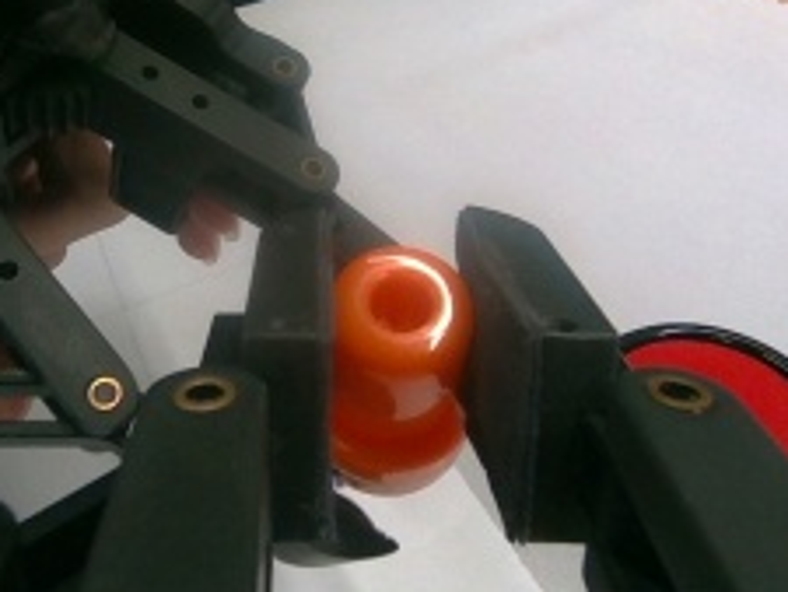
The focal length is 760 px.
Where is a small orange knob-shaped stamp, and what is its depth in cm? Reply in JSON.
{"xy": [404, 310], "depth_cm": 9.3}
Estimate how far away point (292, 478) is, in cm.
7.3
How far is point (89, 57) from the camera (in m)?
0.13
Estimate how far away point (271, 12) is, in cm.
48.5
